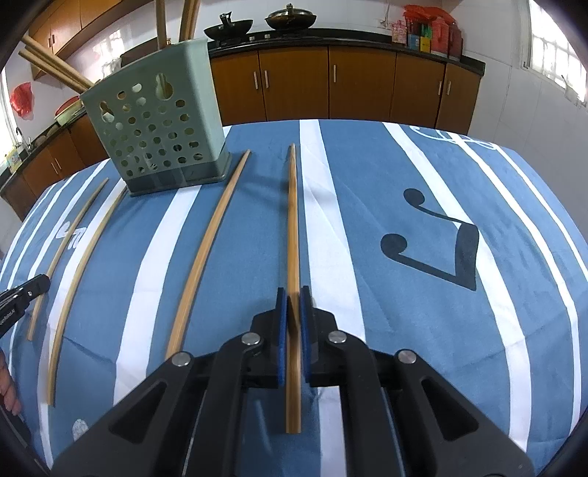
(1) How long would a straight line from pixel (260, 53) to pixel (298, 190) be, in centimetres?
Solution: 118.6 cm
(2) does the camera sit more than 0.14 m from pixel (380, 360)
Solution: no
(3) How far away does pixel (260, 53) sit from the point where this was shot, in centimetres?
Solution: 88.9 cm
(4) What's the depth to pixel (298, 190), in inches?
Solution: 7.8 in
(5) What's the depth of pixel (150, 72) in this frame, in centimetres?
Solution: 11.5 cm
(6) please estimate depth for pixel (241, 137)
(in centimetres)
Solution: 27.7 cm
